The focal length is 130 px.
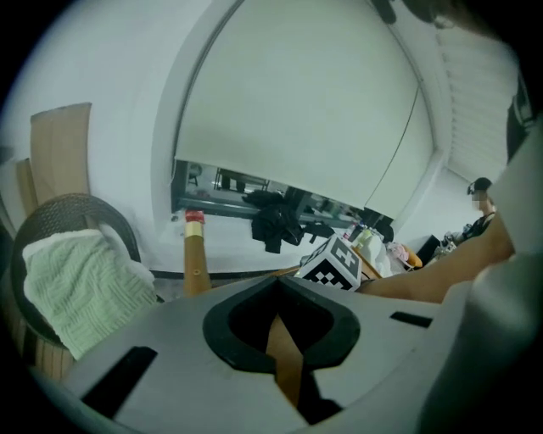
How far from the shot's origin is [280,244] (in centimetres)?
82.6

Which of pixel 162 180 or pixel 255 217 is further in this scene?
pixel 255 217

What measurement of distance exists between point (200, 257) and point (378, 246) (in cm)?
176.9

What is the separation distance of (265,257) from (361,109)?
1212mm

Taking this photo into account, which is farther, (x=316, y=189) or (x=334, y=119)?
(x=316, y=189)

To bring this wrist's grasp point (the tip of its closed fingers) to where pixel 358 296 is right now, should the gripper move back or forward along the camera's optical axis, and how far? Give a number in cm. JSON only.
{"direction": "back", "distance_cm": 4.8}

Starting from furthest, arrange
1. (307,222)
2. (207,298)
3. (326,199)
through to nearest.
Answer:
(326,199) → (307,222) → (207,298)

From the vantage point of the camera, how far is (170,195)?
60.1 cm

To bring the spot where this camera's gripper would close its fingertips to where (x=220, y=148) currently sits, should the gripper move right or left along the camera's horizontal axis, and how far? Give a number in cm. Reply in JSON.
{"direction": "left", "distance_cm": 27.1}

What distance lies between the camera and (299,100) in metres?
0.531

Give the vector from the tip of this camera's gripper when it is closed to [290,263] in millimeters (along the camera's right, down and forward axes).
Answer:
(117, 295, 773)

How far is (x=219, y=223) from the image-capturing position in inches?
31.60

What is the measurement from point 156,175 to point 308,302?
632 mm

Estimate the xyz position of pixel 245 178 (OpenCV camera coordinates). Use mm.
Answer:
(-371, -492, 1666)

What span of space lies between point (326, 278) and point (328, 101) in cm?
88.5

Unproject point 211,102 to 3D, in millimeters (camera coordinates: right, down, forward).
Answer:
(-277, -506, 435)

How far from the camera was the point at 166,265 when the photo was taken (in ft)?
2.005

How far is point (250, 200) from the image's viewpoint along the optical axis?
112.5cm

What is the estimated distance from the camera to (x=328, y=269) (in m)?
0.140

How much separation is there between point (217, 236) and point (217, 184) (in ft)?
3.451

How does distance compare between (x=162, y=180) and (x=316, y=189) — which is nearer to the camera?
(x=162, y=180)

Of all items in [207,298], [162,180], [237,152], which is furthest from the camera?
[237,152]

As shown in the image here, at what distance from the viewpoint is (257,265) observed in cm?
84.8

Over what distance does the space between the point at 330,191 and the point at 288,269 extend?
0.821 meters

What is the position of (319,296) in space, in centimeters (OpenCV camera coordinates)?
(2.8, 5.0, 6.9)

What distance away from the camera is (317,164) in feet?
2.565

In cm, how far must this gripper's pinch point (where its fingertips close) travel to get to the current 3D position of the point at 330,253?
6.8
